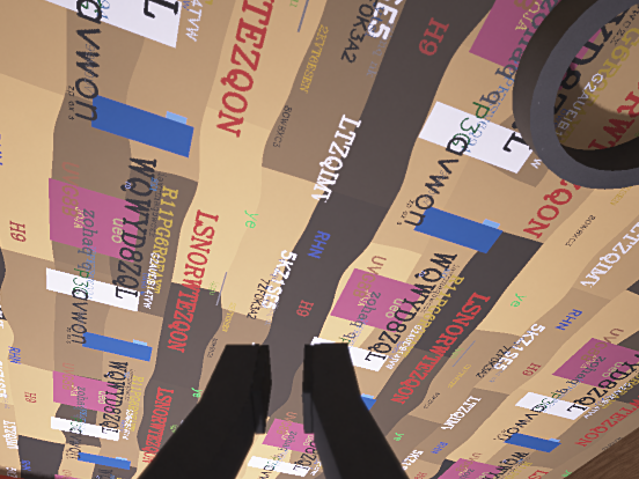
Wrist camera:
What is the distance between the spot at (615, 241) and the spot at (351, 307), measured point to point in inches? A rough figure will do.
7
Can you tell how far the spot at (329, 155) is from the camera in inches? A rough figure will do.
9
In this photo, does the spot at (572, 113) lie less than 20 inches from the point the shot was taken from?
yes
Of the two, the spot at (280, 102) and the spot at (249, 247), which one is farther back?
spot at (249, 247)
